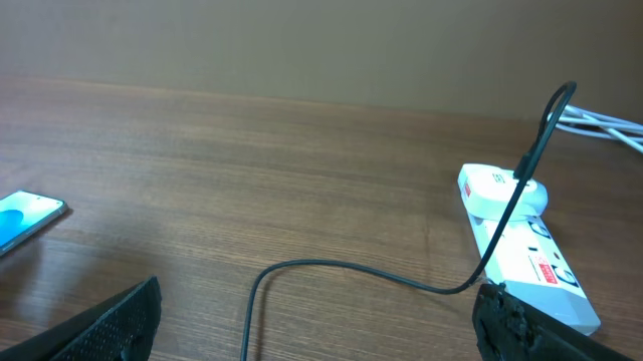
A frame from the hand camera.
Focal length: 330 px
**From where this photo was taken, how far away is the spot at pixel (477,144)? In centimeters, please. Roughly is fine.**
48 cm.

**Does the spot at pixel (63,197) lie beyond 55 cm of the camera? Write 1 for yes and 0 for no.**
0

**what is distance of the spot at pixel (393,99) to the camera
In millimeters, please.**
578 mm.

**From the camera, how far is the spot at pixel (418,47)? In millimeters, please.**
523 mm.

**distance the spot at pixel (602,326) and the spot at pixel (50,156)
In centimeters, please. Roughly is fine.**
60 cm.

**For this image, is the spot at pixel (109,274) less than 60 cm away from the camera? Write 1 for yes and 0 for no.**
1

